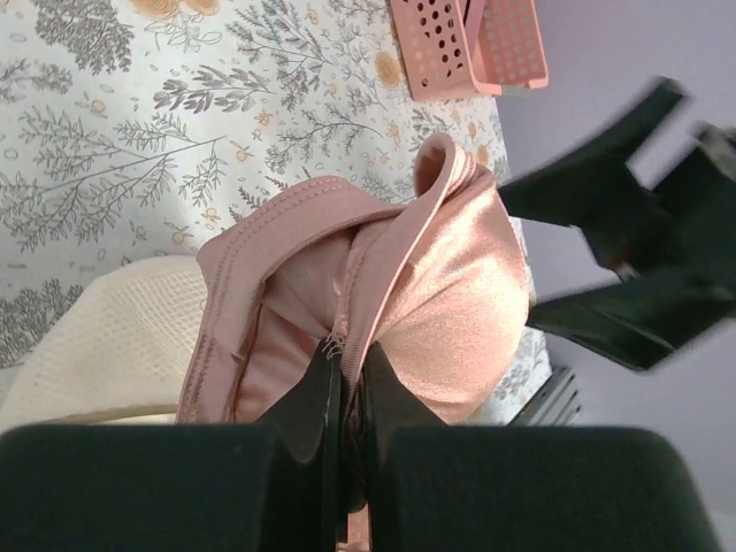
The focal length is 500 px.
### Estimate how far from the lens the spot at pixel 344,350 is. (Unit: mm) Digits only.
124

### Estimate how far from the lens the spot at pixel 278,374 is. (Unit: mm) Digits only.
141

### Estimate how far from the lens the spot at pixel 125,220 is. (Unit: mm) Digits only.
321

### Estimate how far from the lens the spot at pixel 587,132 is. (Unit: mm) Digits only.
719

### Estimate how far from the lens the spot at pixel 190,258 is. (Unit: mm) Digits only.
331

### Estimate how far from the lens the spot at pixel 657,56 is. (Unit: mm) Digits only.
639

